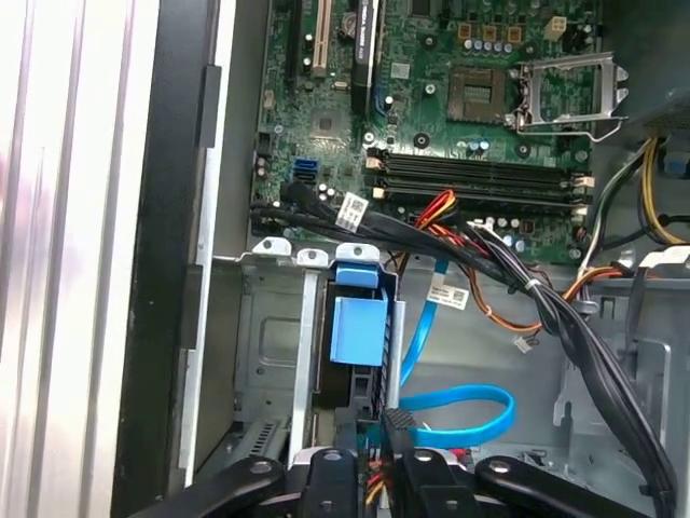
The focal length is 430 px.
depth check: the spot at (291, 187) vs the spot at (262, 339), which is farther
=> Farther: the spot at (262, 339)
Could you estimate how far the spot at (251, 409) is from the camera? Answer in inches.
=> It's 12.7 in away.
Range to the spot at (123, 108)? Answer in inches.
=> I'd estimate 13.2 in.
how far away is the spot at (485, 175) from the camera in this shot
Answer in inches.
=> Roughly 12.1 in from the viewpoint.
Where along the depth axis is the spot at (459, 342), counting from the camera? Answer in inches.
=> Around 12.9 in.
Report the depth value at the spot at (58, 468). Answer in inches.
=> That's 12.9 in.
